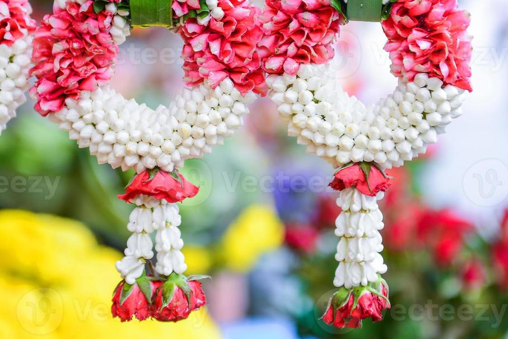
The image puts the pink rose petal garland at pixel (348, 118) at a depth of 565 mm.
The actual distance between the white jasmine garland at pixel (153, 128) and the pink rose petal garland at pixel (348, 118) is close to 107 mm.
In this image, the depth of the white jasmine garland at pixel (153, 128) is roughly 565 mm.
